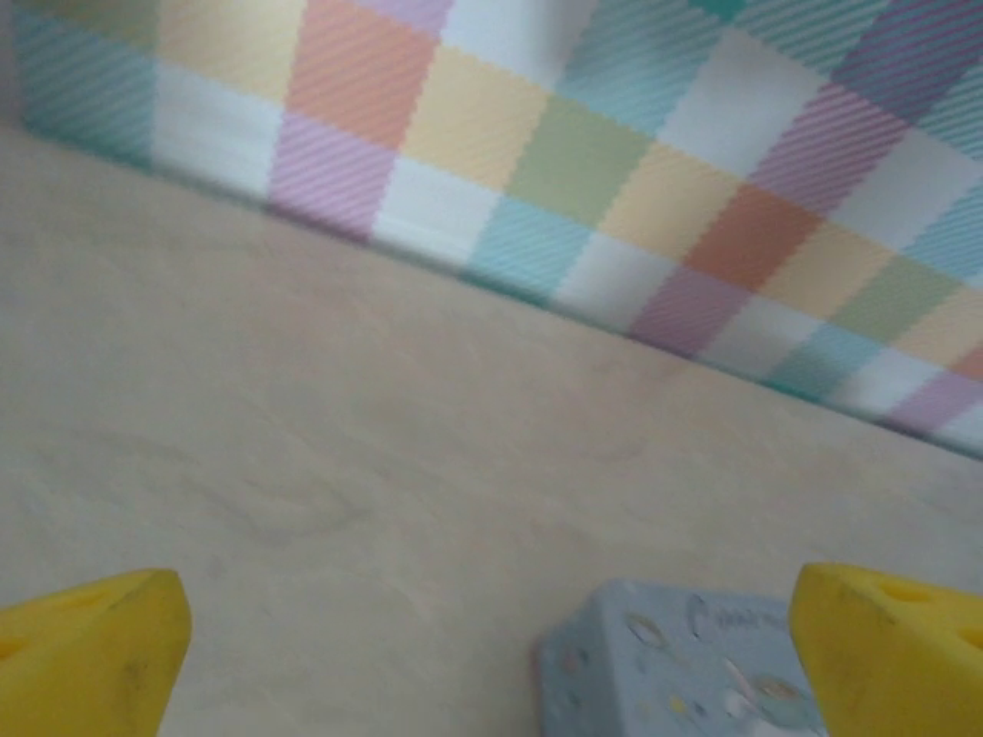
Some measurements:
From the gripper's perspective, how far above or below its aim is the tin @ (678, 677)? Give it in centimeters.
down: 16.7
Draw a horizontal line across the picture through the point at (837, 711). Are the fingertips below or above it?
above
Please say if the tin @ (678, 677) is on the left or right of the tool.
right
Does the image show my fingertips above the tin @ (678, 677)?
yes
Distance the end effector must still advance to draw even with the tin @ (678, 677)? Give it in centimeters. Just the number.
11.1
